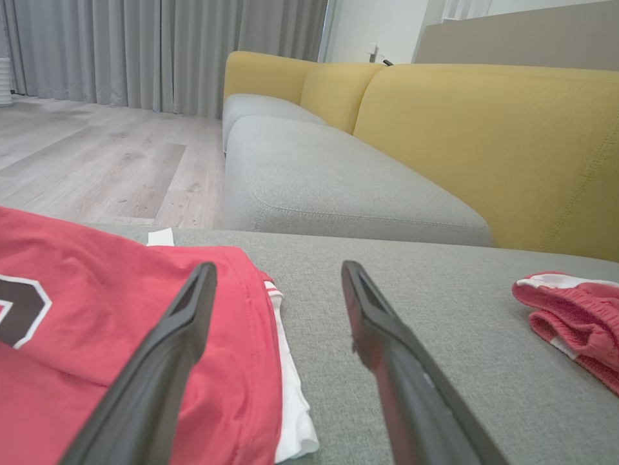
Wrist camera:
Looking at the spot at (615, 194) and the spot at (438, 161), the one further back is the spot at (438, 161).
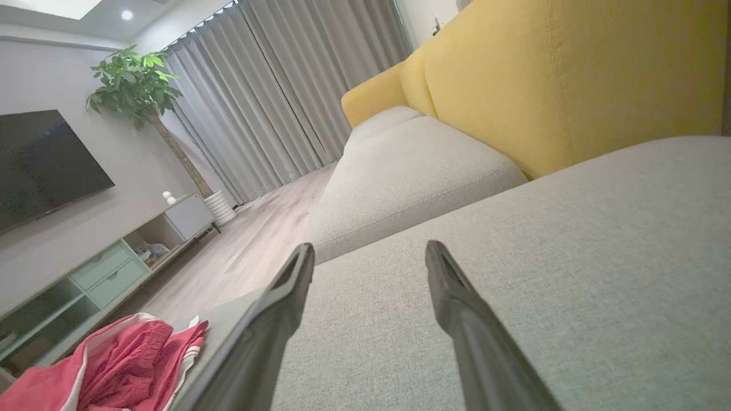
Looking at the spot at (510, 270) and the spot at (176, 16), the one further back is the spot at (176, 16).
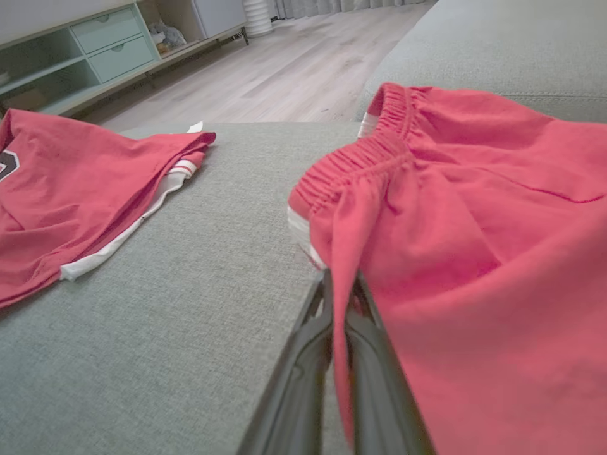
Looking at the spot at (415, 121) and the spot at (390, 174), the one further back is the spot at (415, 121).
